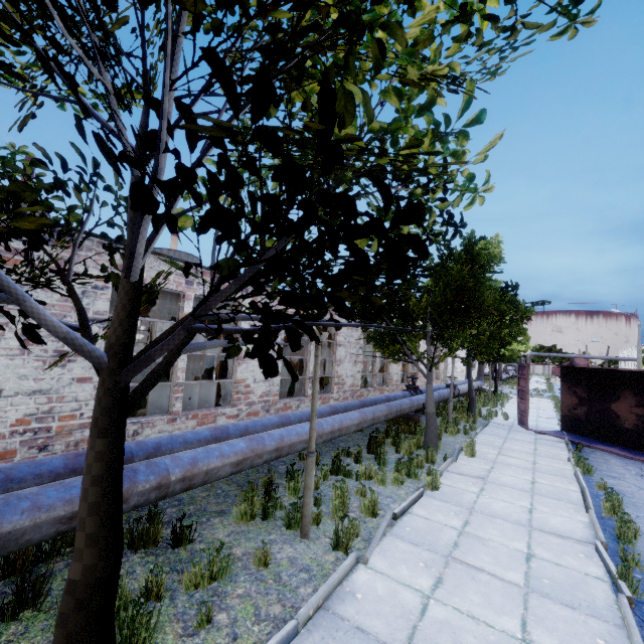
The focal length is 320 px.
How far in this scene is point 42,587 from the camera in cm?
349

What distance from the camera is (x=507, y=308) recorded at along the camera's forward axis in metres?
9.83

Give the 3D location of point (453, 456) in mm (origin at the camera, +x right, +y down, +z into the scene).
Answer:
(4142, 4237, 10156)

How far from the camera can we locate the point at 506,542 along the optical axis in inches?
215

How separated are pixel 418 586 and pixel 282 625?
188cm

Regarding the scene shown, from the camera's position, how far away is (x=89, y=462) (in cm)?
239

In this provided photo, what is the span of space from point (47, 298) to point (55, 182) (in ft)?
11.7

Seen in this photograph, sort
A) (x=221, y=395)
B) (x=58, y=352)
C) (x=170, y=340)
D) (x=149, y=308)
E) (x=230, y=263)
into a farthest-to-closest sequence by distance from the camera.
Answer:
(x=221, y=395)
(x=149, y=308)
(x=58, y=352)
(x=230, y=263)
(x=170, y=340)

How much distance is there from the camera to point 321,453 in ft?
31.2

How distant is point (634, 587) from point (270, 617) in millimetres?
4935

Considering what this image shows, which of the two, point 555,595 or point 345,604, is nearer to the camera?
point 345,604

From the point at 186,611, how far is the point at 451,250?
10.5 metres

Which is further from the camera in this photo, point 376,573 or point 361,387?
point 361,387

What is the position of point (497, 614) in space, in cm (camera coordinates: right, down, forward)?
(212, 354, 390)

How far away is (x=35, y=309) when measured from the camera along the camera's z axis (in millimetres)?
2305

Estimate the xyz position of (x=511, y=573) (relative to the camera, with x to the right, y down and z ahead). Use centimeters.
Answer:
(275, 364, 467)

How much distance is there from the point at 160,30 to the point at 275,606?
6.95 meters

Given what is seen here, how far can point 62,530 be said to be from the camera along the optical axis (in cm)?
353

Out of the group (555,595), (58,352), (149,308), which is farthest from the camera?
(149,308)

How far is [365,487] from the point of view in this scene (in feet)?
22.4

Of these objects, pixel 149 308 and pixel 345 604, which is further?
pixel 149 308

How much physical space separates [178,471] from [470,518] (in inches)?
214

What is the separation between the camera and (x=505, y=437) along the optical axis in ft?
43.7
